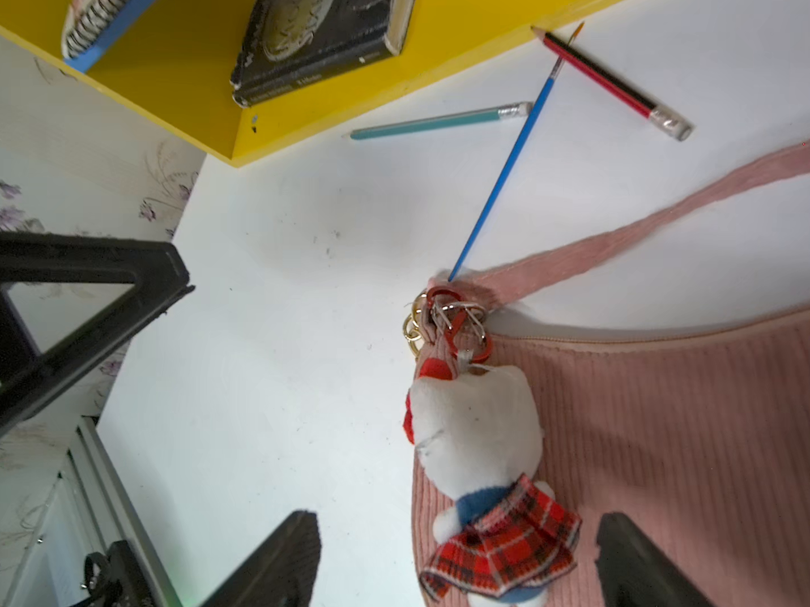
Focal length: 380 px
[INFO] the black book located at (319, 30) horizontal side vs hand: left
[INFO] the decoration located at (474, 431) from gripper fingertips: 51 mm
[INFO] Tool tip up/down in camera frame to the strap located at (666, 214): up
[INFO] side offset the strap located at (666, 214): right 99 mm
[INFO] end effector to the strap located at (666, 214) axial: 116 mm
[INFO] the black book located at (319, 30) observed depth: 328 mm
